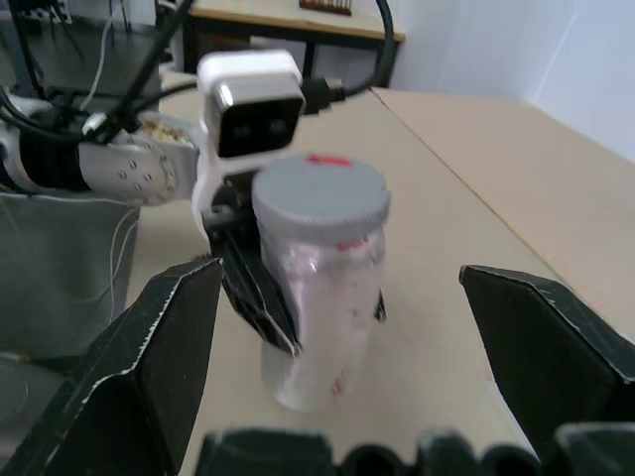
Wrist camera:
The grey lid at (x=310, y=197) is roughly 5.0 centimetres across.
Along the camera's viewing axis, the grey lid at (x=310, y=197) is 14.2 centimetres out.
